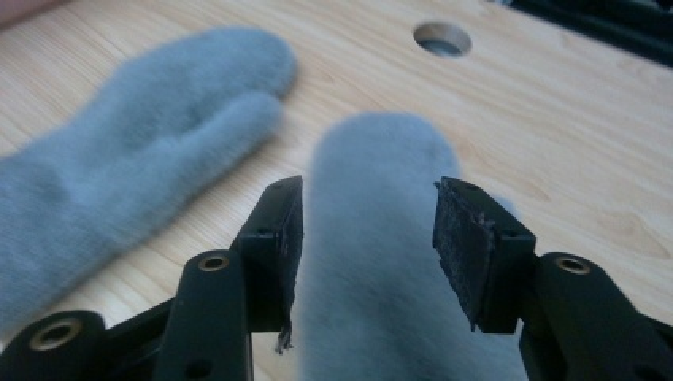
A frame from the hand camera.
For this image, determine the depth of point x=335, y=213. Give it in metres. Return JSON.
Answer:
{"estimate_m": 0.173}
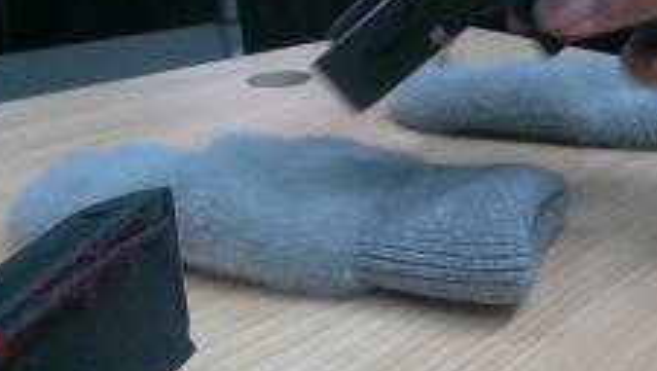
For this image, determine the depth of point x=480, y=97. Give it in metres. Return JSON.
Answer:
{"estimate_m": 0.359}
